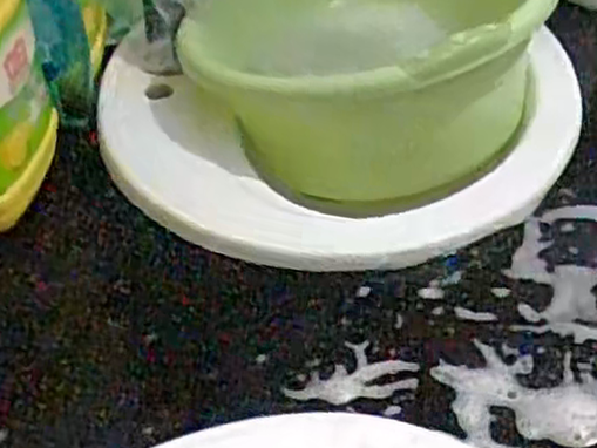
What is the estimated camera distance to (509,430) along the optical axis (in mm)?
549

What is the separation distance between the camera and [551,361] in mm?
589

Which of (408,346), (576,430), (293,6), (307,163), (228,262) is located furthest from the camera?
(293,6)

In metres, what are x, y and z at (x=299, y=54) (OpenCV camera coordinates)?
(0.002, -0.185, 0.973)

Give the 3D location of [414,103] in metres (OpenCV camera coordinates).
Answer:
(0.093, -0.096, 0.706)

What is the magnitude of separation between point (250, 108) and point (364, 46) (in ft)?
0.950

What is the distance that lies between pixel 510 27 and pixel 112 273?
13.94 inches

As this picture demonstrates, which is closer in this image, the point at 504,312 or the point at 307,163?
the point at 504,312

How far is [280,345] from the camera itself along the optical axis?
61.0 cm

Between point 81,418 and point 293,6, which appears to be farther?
point 293,6

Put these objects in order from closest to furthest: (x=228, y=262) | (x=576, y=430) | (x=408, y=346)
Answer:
(x=576, y=430)
(x=408, y=346)
(x=228, y=262)

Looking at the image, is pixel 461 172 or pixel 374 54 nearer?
pixel 461 172

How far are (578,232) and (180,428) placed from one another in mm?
341

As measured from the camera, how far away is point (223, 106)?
761 mm

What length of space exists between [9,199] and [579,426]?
1.413 feet

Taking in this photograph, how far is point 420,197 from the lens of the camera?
82.4 centimetres

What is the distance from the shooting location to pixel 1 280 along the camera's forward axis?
66.4 centimetres

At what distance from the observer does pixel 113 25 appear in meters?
0.944

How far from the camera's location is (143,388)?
595 mm

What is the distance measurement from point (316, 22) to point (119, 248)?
15.31 inches

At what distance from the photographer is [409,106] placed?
2.323 ft

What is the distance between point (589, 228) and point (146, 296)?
345mm

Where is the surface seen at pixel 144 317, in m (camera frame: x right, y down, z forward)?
(-0.105, 0.064, 0.633)
